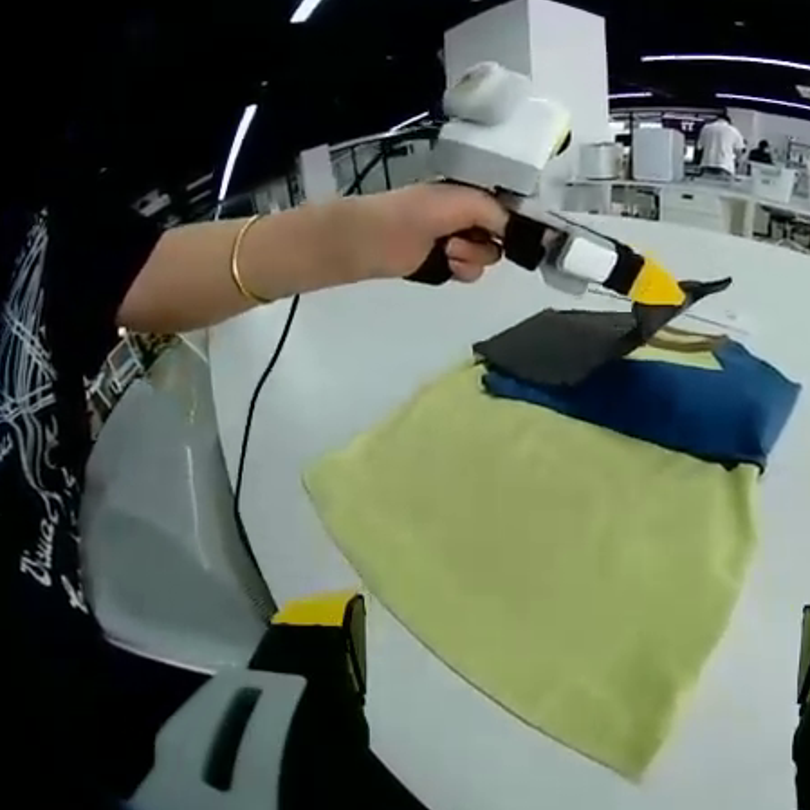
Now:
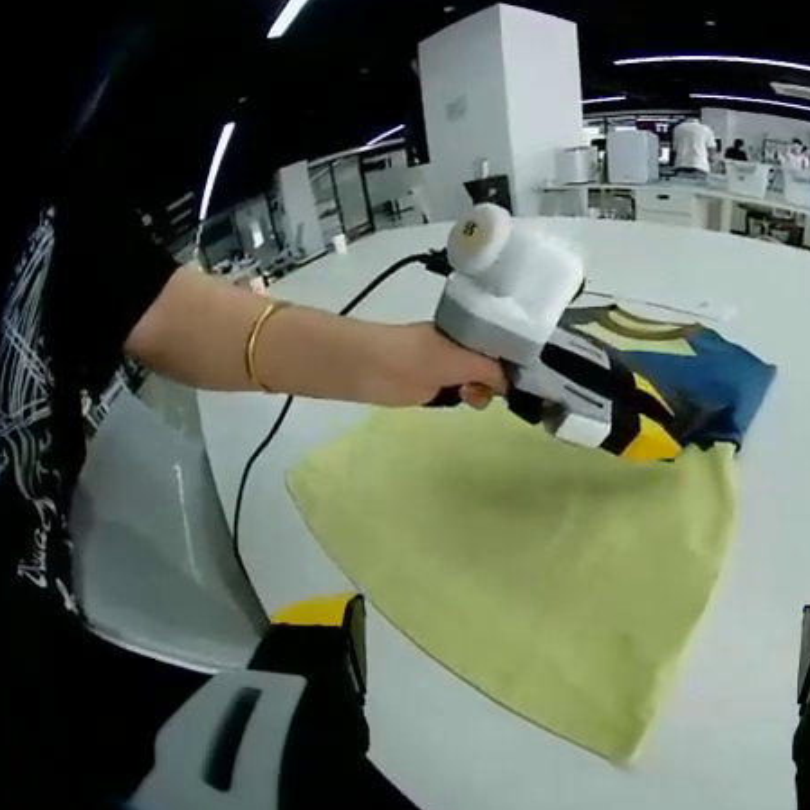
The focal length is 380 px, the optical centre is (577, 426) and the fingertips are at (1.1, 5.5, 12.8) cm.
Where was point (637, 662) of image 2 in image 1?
[654, 683]
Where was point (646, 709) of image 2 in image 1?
[661, 728]
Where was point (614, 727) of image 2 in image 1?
[628, 744]
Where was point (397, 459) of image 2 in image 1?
[418, 458]
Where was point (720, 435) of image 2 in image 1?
[744, 456]
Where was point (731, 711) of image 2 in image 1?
[741, 730]
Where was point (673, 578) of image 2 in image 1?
[693, 599]
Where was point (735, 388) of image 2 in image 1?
[760, 406]
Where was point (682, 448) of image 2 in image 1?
[707, 467]
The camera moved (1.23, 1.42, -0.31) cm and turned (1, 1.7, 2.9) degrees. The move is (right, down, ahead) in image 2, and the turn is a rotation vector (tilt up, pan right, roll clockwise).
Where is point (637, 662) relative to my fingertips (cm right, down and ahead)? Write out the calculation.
Match in image 1: (654, 683)
Lens distortion: too large to triangulate
Estimated depth ≈ 17.2 cm
Right of the camera ≈ 3.2 cm
Down from the camera ≈ 12.5 cm
Offset = (right, down, depth) - fingertips = (3.2, 12.5, 17.2) - (1.1, 5.5, 12.8) = (2.1, 7.0, 4.4) cm
Between the fingers? no
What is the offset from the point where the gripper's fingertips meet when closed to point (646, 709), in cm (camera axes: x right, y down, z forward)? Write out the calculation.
Match in image 1: (661, 728)
Lens distortion: too large to triangulate
Estimated depth ≈ 15.1 cm
Right of the camera ≈ 3.4 cm
Down from the camera ≈ 14.3 cm
Offset = (right, down, depth) - fingertips = (3.4, 14.3, 15.1) - (1.1, 5.5, 12.8) = (2.3, 8.8, 2.3) cm
Between the fingers? no
